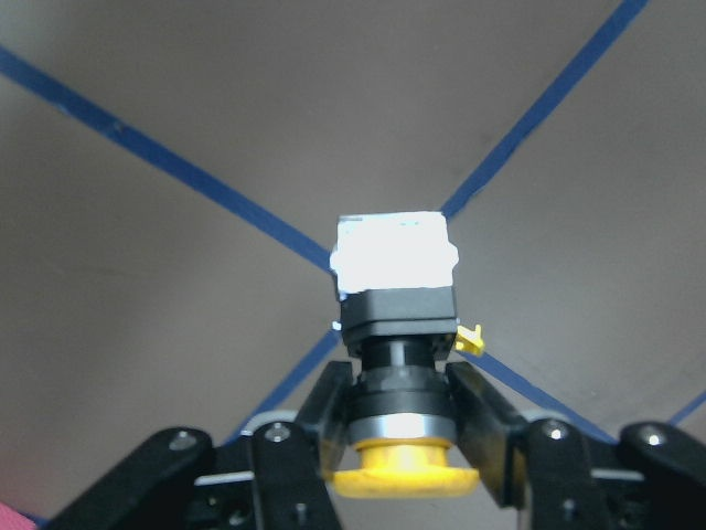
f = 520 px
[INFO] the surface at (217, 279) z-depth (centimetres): 24.5
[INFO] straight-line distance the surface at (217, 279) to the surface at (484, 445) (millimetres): 164
